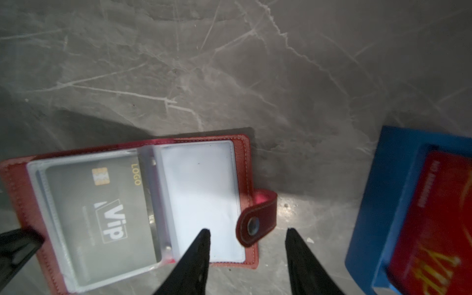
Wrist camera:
Q: Where would the dark VIP card at column 102, row 211 land, top or bottom, once the image is given a quarter-turn counterclockwise?
A: Bottom.
Q: Fill the blank with right or left so the sentence is correct for the camera view: 'The gripper is not to the ___ of the dark VIP card at column 102, row 211.'
A: Left.
